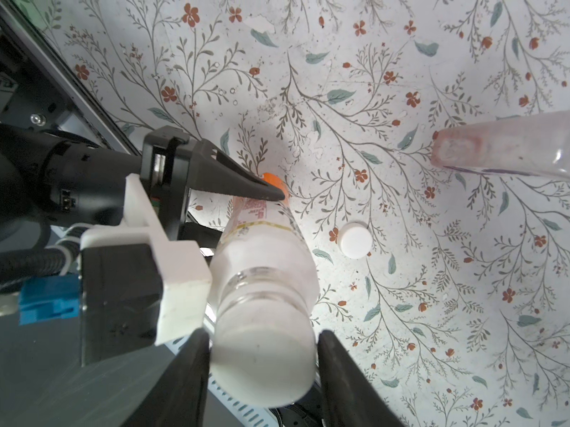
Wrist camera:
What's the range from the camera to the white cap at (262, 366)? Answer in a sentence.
From where the picture was taken, the white cap at (262, 366) is about 8.7 cm away.
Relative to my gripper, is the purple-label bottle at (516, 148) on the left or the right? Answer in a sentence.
To grasp the purple-label bottle at (516, 148), the jaws have to slide right.
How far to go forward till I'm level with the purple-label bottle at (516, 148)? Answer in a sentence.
The gripper's remaining advance to be level with the purple-label bottle at (516, 148) is 12.1 cm.
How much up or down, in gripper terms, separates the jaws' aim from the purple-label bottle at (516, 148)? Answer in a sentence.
In the end effector frame, the vertical misalignment between the approach axis and the purple-label bottle at (516, 148) is 4.5 cm up.
